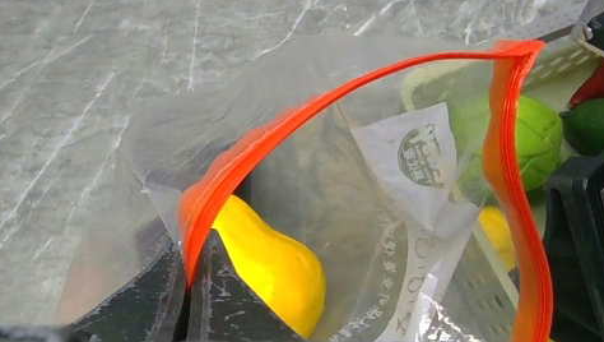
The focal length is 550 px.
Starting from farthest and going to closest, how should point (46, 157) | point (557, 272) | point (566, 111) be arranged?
1. point (566, 111)
2. point (46, 157)
3. point (557, 272)

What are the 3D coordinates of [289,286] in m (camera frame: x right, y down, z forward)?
(-0.007, 0.056, 0.270)

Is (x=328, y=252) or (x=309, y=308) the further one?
(x=328, y=252)

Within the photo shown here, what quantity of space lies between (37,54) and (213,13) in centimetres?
14.0

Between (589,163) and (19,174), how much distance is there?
340 mm

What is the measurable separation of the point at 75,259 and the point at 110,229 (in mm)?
30

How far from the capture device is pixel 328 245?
36.8cm

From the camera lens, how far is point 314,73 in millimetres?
410

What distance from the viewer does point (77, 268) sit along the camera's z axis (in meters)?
0.349

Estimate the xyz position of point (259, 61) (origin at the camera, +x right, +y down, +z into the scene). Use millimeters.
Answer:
(-33, -80, 407)

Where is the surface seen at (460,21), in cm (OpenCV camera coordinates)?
(11.9, -11.4, 44.0)

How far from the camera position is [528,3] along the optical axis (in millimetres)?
450

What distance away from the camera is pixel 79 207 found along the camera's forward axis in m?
0.363

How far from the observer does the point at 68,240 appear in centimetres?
35.5

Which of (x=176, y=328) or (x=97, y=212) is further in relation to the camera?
(x=97, y=212)

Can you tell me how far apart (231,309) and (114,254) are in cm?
29.2

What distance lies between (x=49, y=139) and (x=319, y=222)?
0.202 metres

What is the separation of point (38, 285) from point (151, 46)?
0.193m

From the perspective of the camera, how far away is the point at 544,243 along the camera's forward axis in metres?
0.260

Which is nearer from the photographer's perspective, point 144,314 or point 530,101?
point 144,314

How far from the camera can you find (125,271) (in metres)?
0.352

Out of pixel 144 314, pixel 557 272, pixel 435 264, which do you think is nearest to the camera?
pixel 144 314

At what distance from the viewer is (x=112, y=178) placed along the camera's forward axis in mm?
373
